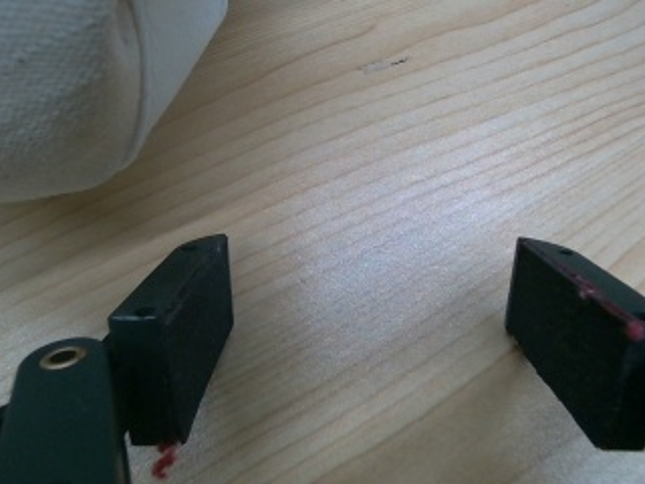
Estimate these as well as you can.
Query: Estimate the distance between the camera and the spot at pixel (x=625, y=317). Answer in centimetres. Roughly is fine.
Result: 6
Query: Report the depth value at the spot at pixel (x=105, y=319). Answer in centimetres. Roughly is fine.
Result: 11
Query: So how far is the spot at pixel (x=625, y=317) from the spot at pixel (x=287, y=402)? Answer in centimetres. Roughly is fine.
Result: 7
